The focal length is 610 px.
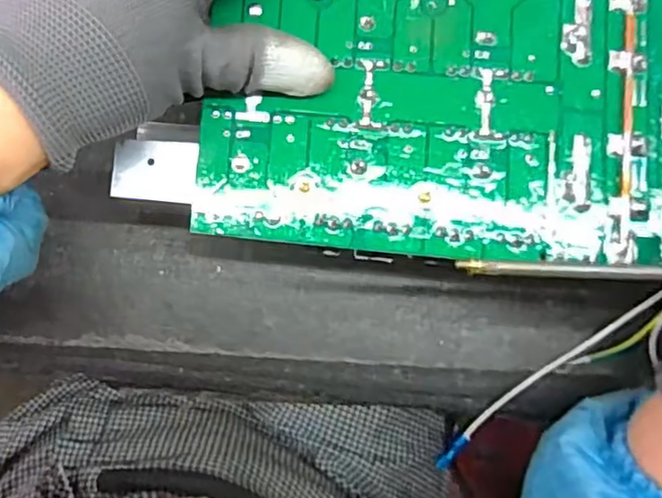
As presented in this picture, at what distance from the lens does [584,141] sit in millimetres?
268

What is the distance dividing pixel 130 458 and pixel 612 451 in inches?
10.34

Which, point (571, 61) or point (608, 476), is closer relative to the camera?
point (571, 61)

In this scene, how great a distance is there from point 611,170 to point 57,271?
0.26m

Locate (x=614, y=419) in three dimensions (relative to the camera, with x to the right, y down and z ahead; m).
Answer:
(0.123, 0.074, 0.335)

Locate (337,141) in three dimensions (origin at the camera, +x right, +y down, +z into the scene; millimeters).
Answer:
(1, -44, 251)

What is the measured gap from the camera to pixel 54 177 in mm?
312

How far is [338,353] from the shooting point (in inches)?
13.31

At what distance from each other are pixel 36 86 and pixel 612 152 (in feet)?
0.72

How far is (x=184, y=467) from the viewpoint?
0.40 m

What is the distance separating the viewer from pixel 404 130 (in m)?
0.26

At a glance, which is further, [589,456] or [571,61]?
[589,456]

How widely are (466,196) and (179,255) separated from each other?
14.9cm

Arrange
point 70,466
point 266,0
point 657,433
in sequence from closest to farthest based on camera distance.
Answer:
1. point 266,0
2. point 657,433
3. point 70,466

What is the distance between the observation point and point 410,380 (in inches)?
13.58

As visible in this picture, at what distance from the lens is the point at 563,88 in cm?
26.9

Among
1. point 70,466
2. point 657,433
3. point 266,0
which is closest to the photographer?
point 266,0

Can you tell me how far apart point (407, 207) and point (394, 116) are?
0.04 m

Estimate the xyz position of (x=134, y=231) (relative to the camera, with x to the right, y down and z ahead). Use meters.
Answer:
(-0.106, -0.009, 0.320)

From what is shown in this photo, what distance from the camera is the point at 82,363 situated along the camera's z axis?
0.32 metres

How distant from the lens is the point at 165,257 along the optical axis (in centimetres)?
32.2

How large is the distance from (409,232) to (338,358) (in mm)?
107

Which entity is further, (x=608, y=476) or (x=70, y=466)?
(x=70, y=466)
